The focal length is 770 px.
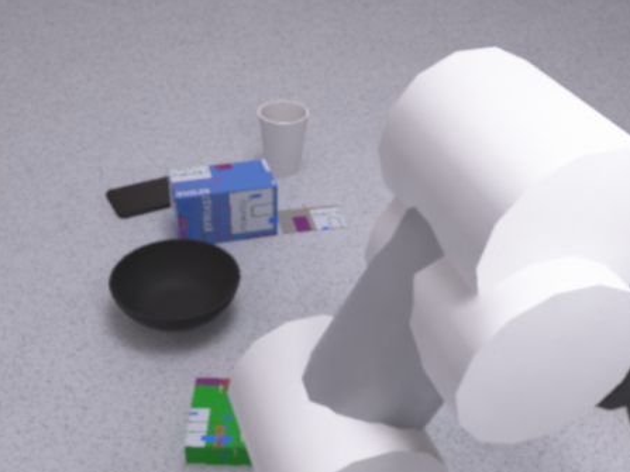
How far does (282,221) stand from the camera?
1.022m

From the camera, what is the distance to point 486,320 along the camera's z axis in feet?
1.174

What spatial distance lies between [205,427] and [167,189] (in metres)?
0.445

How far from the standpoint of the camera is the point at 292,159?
1099 millimetres

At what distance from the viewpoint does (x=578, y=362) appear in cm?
38.7

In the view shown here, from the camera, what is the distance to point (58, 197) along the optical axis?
3.447 feet

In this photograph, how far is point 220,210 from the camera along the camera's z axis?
37.41 inches

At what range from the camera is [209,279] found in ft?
2.943

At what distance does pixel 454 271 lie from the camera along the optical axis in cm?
38.4

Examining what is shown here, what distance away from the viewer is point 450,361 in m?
0.372

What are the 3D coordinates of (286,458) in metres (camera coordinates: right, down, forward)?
(-0.016, 0.126, 0.431)

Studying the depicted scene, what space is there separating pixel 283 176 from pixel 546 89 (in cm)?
74.4

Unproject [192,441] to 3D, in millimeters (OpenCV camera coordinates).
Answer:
(-111, 185, 688)

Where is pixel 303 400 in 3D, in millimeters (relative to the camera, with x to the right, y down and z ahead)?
(-7, 96, 448)
